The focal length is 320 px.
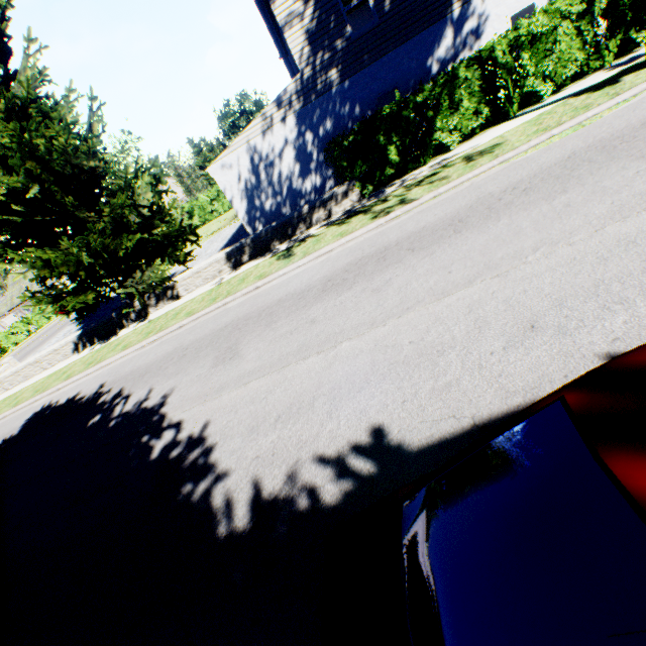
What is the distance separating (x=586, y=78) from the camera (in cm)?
947

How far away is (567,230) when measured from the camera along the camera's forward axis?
4.41 metres

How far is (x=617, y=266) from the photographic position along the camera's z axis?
3.50 metres

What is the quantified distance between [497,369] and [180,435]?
4558mm

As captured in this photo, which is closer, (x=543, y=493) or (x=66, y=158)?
(x=543, y=493)

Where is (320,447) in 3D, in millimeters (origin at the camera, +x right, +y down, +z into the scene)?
(-27, 1355, 3512)

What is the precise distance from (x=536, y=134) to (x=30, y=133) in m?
13.4

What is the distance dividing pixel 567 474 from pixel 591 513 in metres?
0.12

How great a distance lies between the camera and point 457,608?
1.00 metres

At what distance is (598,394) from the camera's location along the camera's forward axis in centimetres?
105

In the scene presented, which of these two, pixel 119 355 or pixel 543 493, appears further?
pixel 119 355

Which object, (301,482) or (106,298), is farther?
(106,298)

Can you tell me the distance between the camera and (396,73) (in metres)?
12.0

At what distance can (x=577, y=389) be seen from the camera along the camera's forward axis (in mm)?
1119

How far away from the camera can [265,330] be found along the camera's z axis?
6.61m

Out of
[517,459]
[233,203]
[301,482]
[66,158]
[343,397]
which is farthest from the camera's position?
[233,203]

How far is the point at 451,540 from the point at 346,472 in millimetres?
2097

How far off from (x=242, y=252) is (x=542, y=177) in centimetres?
903

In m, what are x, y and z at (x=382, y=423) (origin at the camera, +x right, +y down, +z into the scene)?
(0.62, 1.05, 3.37)

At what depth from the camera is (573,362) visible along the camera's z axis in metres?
2.88

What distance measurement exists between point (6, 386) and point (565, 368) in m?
20.5

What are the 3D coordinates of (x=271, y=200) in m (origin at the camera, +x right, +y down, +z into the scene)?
(-2.28, -5.38, 14.17)

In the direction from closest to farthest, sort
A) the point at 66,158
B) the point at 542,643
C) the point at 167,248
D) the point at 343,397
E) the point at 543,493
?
the point at 542,643 → the point at 543,493 → the point at 343,397 → the point at 66,158 → the point at 167,248
